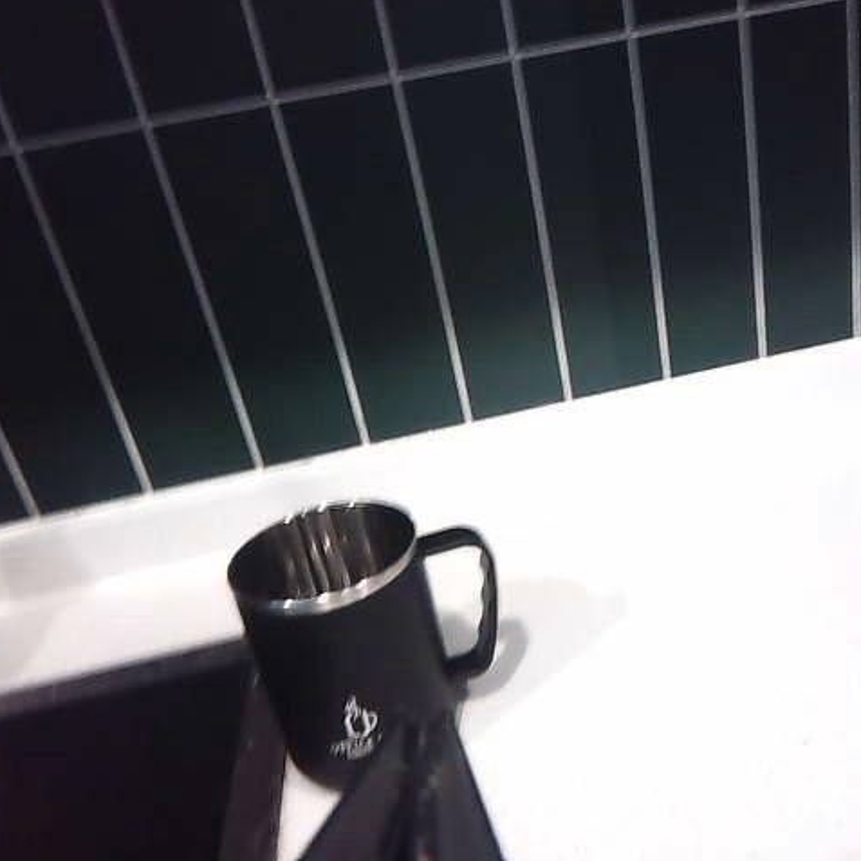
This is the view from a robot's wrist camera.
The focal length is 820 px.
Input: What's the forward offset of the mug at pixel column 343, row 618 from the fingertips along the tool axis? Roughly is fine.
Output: The mug at pixel column 343, row 618: 0.18 meters.
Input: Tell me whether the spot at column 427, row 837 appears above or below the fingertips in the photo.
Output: The spot at column 427, row 837 appears below the fingertips in the photo.
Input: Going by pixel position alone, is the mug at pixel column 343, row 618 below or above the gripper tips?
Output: The mug at pixel column 343, row 618 appears above the gripper tips in the shot.
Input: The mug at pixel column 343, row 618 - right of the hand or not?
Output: no
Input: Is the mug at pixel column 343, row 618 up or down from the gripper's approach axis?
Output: It's down in the gripper's frame.
